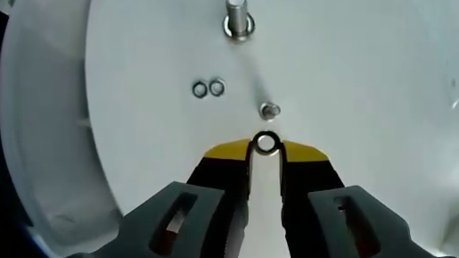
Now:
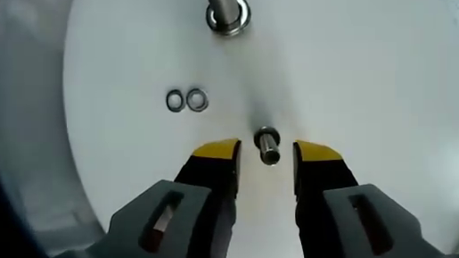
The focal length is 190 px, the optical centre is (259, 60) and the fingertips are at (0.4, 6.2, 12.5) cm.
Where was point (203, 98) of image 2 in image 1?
[222, 86]
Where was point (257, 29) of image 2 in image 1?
[260, 36]
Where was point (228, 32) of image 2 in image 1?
[238, 38]
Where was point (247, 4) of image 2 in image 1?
[251, 17]
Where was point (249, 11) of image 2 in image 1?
[253, 23]
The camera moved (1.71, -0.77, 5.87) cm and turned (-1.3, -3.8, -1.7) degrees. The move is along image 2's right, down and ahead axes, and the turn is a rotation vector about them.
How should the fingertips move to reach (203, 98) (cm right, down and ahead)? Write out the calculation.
Match in image 1: (222, 86)
Lens distortion: small
Without the rotation = (222, 86) rotated by (1.3, 3.8, 1.7) degrees = (234, 80)
Disparity in x = 234 − 203 = 31 px
Pixels from centre = 234 − 259 = -25 px
Depth = (focal length × move right − pixels from centre × move ahead) ÷ disparity = (190 × 1.71 − (-25) × 5.87) ÷ 31 = (324.9 − (-146.75)) ÷ 31 = 471.65 ÷ 31 = 15.2 cm
Right of the camera ≈ -4.6 cm
Down from the camera ≈ 3.2 cm
Offset = (right, down, depth) − fingertips = (-4.6, 3.2, 15.2) − (0.4, 6.2, 12.5) = (-5.0, -3.0, 2.7) cm
If I closed now, would that point be between the fingertips? no
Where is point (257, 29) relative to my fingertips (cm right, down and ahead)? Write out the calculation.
Match in image 1: (260, 36)
Lens distortion: small
Without the rotation = (260, 36) rotated by (1.3, 3.8, 1.7) degrees = (273, 32)
Disparity in x = 273 − 257 = 16 px
Pixels from centre = 273 − 259 = 14 px
Depth = (focal length × move right − pixels from centre × move ahead) ÷ disparity = (190 × 1.71 − 14 × 5.87) ÷ 16 = (324.9 − 82.18) ÷ 16 = 242.72 ÷ 16 = 15.2 cm
Right of the camera = (x − centre x) × depth ÷ focal length = (257 − 259) × 15.2 ÷ 190 = -0.2 cm
Down from the camera = (y − centre y) × depth ÷ focal length = (29 − 60) × 15.2 ÷ 190 = -2.5 cm
Offset = (right, down, depth) − fingertips = (-0.2, -2.5, 15.2) − (0.4, 6.2, 12.5) = (-0.6, -8.7, 2.7) cm
If I closed now, would that point be between the fingertips? no
